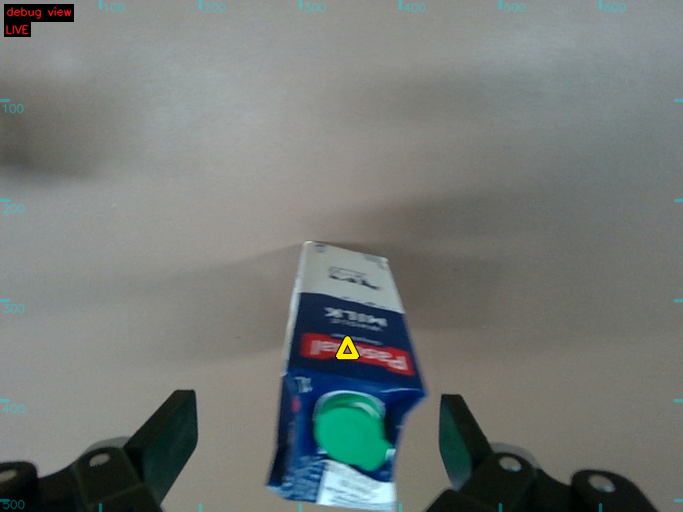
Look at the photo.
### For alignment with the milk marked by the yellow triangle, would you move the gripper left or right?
Right

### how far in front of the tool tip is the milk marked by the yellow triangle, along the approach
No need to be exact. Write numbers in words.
Five centimetres

